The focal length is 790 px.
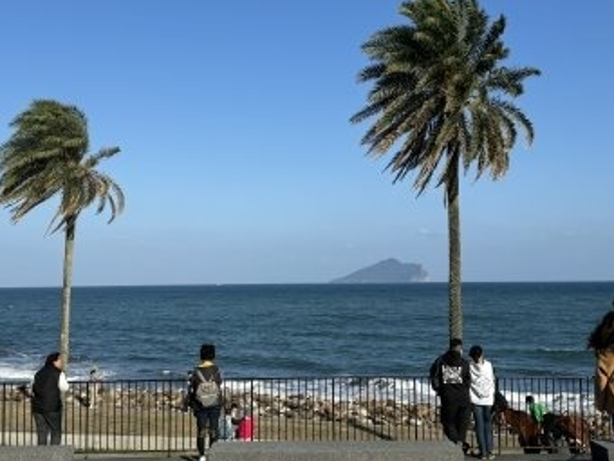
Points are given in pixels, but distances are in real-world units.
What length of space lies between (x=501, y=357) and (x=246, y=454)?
152 ft

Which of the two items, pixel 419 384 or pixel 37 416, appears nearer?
pixel 37 416

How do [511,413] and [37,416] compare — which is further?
[511,413]

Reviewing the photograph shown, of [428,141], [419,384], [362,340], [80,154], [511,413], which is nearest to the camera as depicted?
[511,413]

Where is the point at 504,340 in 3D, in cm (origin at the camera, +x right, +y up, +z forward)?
(1620, -904, 6515)

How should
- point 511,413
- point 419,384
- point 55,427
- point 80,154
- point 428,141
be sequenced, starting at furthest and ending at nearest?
point 419,384
point 80,154
point 428,141
point 511,413
point 55,427

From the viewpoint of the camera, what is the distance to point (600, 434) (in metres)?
20.3

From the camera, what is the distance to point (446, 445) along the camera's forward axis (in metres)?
9.35

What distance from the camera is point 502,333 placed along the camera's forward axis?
71.6 metres

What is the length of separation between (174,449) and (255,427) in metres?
3.06

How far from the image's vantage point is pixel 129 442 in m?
17.4

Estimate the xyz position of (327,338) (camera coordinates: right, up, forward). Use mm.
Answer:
(1803, -9527, 69316)

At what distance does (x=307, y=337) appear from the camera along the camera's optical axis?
71.6m

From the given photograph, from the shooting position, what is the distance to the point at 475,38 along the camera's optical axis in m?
21.4

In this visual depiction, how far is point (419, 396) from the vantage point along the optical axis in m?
32.0

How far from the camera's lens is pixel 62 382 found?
1131cm

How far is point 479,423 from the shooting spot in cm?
1058

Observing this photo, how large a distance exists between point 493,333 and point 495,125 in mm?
52706

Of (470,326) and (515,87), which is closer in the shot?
(515,87)

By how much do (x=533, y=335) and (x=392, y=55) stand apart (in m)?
54.0

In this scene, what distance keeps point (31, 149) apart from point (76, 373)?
79.4 ft

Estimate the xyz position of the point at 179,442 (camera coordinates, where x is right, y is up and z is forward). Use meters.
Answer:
(-2.92, -4.84, 17.96)

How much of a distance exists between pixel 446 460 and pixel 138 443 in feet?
32.5
